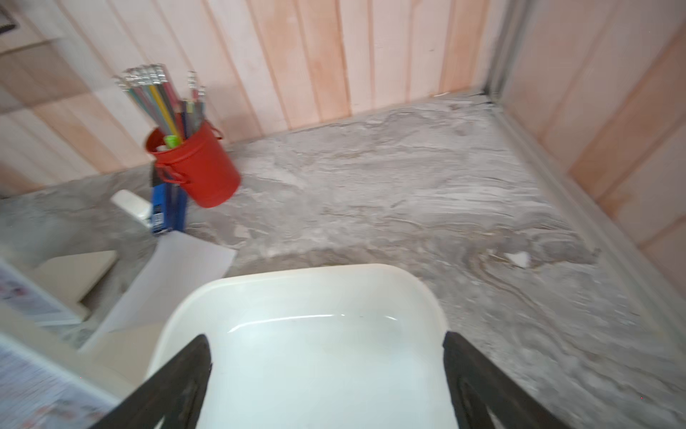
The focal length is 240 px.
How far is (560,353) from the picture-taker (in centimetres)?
21.4

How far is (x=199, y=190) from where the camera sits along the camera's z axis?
38.7cm

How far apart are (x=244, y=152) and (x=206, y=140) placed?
14.6 cm

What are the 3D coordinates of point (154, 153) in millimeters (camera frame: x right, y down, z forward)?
(-245, -77, 338)

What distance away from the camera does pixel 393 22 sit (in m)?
0.40

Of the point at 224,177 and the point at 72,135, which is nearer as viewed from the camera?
the point at 224,177

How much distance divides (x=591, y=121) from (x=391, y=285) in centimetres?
33.1

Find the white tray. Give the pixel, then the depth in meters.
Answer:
(315, 282), 0.235 meters

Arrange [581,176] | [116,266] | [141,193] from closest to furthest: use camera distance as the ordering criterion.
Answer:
[581,176]
[116,266]
[141,193]

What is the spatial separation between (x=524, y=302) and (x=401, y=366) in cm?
14.0

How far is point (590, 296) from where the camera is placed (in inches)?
9.24

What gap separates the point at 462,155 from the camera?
37.4 centimetres

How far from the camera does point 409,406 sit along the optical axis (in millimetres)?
209

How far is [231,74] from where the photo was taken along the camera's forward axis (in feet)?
1.47

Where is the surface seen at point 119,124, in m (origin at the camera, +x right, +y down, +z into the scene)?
(-0.446, -0.172, 0.510)

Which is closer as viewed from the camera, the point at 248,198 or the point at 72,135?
the point at 248,198

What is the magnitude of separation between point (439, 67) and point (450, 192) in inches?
9.65

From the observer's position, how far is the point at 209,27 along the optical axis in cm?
40.0
